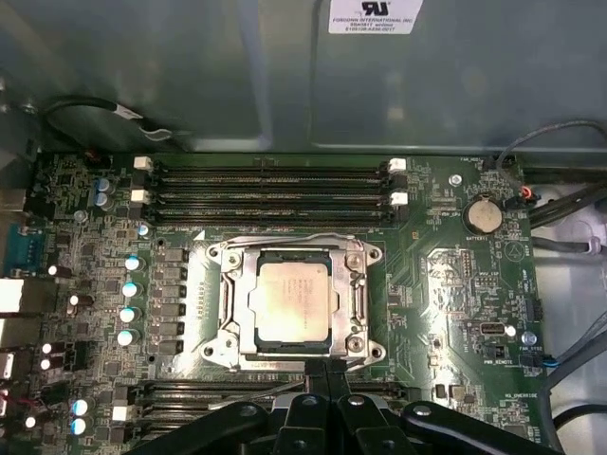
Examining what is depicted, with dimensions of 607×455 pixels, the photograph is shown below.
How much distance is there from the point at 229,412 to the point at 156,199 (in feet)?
0.489

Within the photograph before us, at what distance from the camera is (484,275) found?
220 mm

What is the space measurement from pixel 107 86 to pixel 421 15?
140 millimetres

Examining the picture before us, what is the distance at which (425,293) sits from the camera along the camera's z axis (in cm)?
21.8

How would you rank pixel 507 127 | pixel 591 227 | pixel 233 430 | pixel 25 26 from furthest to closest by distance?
pixel 591 227, pixel 507 127, pixel 25 26, pixel 233 430

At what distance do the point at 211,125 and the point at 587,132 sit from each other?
0.687ft

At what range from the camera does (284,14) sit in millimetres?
128

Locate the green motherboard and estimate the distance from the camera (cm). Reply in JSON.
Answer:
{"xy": [446, 285], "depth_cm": 21.9}

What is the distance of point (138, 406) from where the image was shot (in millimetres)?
194

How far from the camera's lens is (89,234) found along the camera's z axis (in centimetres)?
22.3

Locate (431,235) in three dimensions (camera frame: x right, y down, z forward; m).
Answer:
(0.077, 0.002, 0.225)

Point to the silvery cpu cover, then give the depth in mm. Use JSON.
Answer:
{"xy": [358, 297], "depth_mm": 210}

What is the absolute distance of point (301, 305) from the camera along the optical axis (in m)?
0.208

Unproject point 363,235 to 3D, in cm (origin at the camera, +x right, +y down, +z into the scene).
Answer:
(3.7, 0.2, 22.4)

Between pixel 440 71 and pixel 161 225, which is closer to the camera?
pixel 440 71

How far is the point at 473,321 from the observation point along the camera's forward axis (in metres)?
0.214

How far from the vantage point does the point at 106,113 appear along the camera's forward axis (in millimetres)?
191

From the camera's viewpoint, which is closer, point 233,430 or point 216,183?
point 233,430

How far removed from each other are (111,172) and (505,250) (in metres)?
0.244
